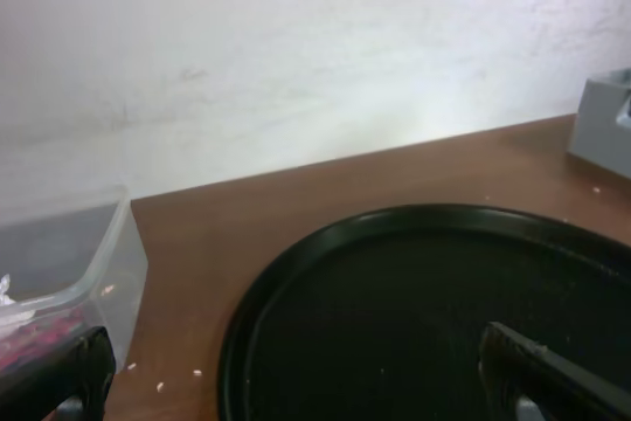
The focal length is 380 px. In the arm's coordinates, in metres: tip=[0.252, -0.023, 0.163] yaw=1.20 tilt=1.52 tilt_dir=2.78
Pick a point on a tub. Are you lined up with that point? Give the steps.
Tub: pixel (64, 269)
Where the gripper would land if it went straight down: below the image
Offset right in the image ≈ -0.294 m
Offset up in the image ≈ 0.278 m
Image right, in the arm's axes = (cos(yaw), sin(yaw)) = (cos(1.20), sin(1.20)) = (0.362, 0.932)
Image up, in the arm's axes = (-sin(yaw), cos(yaw)) = (-0.932, 0.362)
Move = offset right × image right + offset up × image up = -0.294 × (0.362, 0.932) + 0.278 × (-0.932, 0.362) = (-0.366, -0.173) m
New position = tip + move = (0.252, -0.023) + (-0.366, -0.173) = (-0.114, -0.196) m
Distance to move = √((-0.366)² + (-0.173)²) = 0.405 m
Lined up (within 0.02 m)? 0.405 ≥ 0.02, so no
